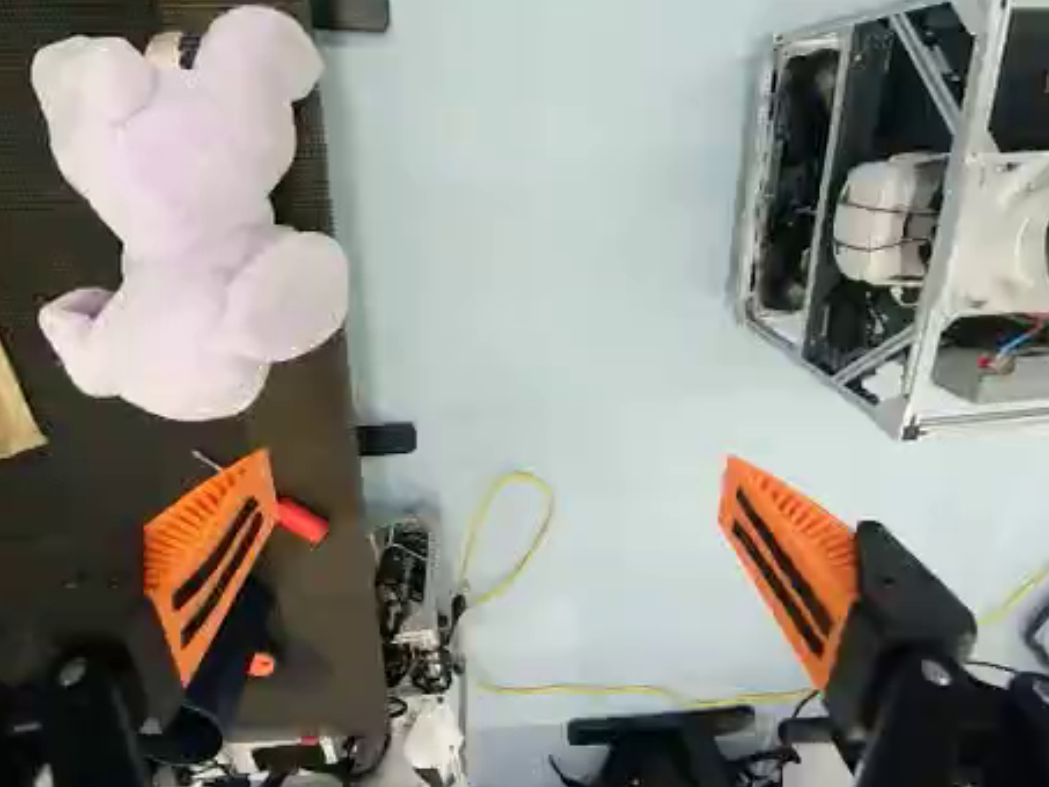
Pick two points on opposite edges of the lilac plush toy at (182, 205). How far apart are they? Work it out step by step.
True size ≈ 26.3 cm
Opposite edges: (161, 41), (210, 420)
Size in pixels = √((210 − 161)² + (420 − 41)²) = 382 px
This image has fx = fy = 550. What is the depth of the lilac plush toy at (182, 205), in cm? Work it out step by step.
Depth = focal length × true size / size in pixels = 550 × 26.3 / 382 = 37.9 cm
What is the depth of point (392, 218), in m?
1.115
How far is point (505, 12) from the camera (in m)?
0.993
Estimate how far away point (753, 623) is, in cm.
160.0
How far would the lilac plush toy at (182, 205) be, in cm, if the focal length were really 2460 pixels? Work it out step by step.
Depth = focal length × true size / size in pixels = 2460 × 26.3 / 382 = 169.4 cm
